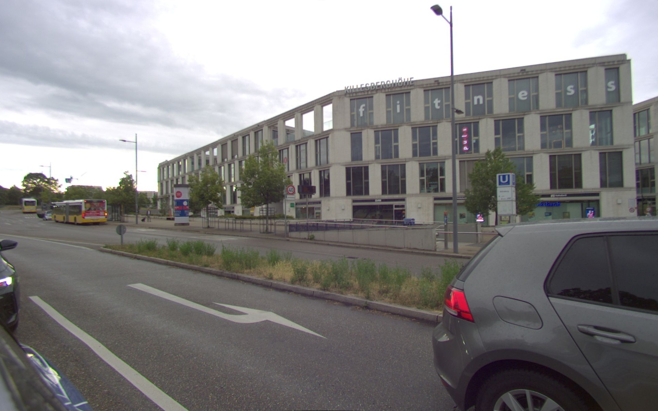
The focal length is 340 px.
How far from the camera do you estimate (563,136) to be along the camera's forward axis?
41.7 m

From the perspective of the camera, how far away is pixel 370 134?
39558 millimetres

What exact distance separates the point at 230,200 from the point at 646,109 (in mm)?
64131

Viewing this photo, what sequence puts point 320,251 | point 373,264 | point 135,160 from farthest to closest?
1. point 135,160
2. point 320,251
3. point 373,264

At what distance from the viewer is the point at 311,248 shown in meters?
16.8

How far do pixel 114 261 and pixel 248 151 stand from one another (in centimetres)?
4821

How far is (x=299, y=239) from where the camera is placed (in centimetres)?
2060

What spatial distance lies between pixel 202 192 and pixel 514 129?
103 feet

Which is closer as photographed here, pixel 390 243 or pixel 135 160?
pixel 390 243

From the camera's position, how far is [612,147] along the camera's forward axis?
3244 cm

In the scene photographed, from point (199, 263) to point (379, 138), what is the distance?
108 feet

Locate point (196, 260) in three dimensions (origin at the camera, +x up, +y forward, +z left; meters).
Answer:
(-1.50, 9.45, 3.53)

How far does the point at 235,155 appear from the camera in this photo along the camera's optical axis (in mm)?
61056

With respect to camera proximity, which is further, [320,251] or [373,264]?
[320,251]

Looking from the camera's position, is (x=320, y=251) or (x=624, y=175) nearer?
(x=320, y=251)

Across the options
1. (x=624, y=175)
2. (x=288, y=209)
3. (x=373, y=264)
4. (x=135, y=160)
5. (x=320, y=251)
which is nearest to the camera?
(x=373, y=264)

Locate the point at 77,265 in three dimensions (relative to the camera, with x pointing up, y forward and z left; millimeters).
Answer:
(-1667, 9598, 6909)

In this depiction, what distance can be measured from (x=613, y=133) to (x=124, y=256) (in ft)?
135

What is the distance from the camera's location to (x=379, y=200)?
39.0 metres

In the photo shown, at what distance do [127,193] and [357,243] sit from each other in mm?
39472

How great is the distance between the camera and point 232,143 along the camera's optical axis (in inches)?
2433

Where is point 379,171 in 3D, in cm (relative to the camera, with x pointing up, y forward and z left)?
(372, 3919, -637)

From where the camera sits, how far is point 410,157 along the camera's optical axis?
3821 centimetres
